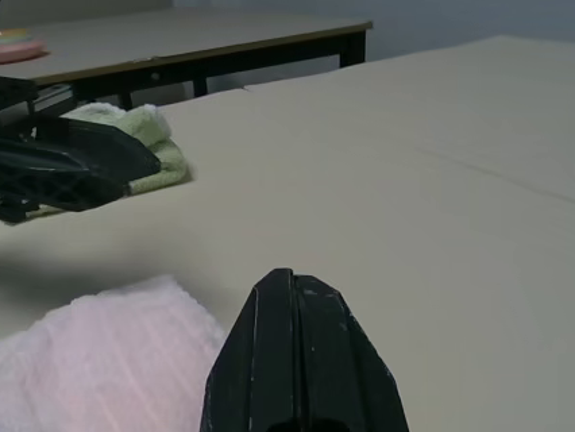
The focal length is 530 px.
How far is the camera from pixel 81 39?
1.50 meters

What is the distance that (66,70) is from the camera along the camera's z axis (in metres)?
1.07

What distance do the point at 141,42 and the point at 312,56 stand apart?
0.44 m

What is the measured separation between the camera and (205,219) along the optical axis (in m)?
0.40

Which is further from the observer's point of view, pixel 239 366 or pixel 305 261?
pixel 305 261

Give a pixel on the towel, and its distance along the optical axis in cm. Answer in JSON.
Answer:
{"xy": [81, 408], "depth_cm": 17.1}

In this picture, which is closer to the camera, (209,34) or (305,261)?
(305,261)

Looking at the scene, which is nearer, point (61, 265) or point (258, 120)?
point (61, 265)

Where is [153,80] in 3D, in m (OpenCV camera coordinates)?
(-0.297, -0.298, 1.163)

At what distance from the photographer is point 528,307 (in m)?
0.30

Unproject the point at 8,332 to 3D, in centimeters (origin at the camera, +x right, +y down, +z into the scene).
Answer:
(-15.5, 6.5, 27.9)

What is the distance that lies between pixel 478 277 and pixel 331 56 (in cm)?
126.5

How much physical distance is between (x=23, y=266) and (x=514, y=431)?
304 mm

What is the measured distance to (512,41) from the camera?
43.88 inches

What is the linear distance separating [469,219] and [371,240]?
0.259 feet

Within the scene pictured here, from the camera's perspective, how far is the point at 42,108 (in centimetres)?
26.4

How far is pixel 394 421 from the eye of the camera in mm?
76

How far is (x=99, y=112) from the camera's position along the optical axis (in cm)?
54.2
